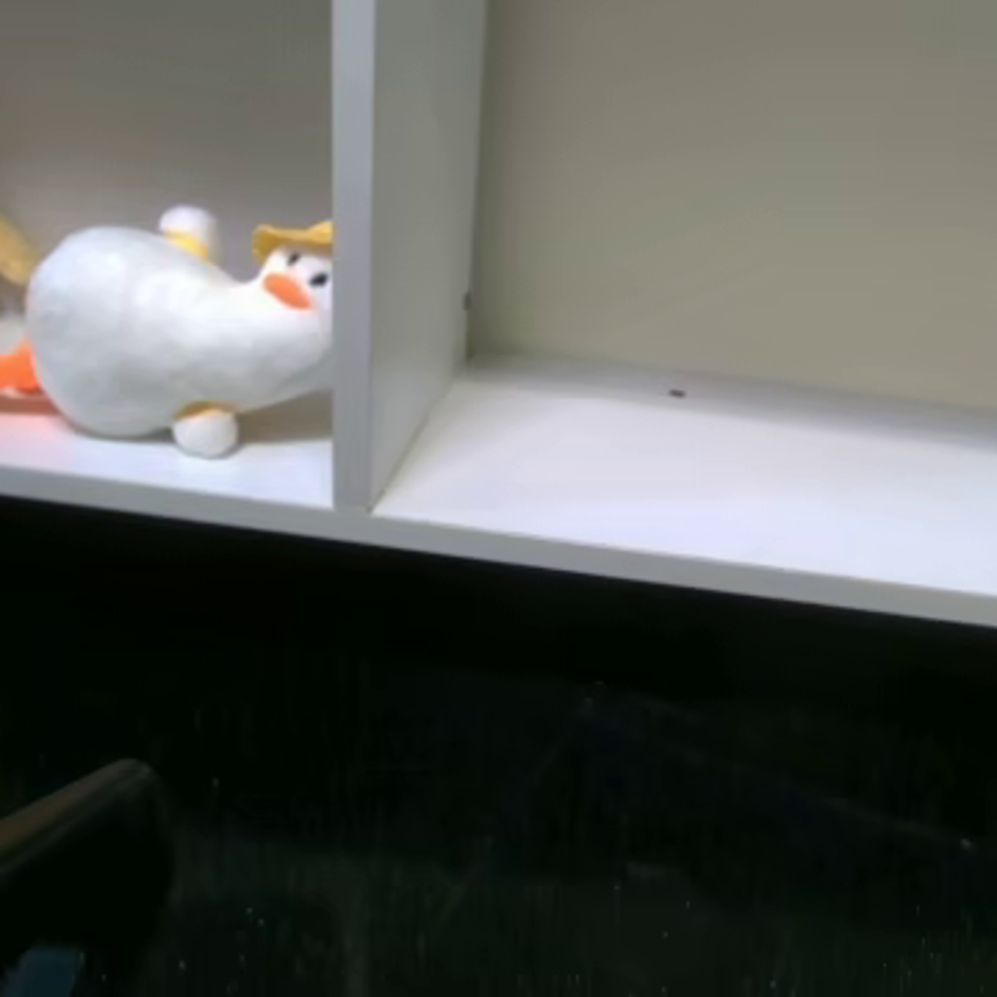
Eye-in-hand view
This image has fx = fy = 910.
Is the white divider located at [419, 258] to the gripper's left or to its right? Left
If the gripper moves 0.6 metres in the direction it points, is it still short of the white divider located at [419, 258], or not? No
